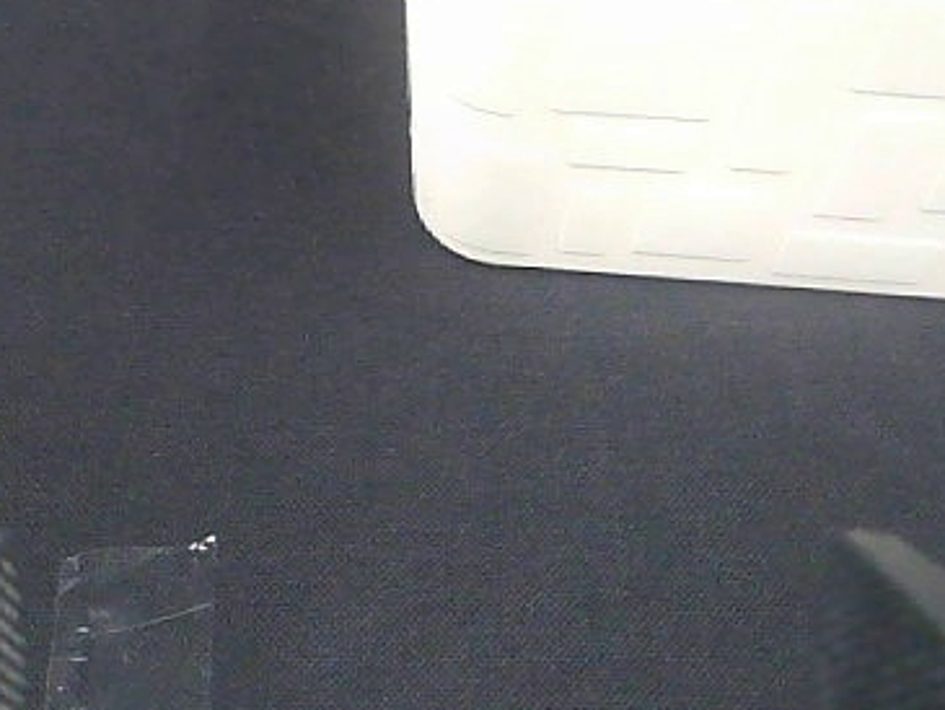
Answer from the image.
Is the white bin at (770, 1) less than 0.46 m away from the gripper tips or not? (yes/no)
Answer:
yes
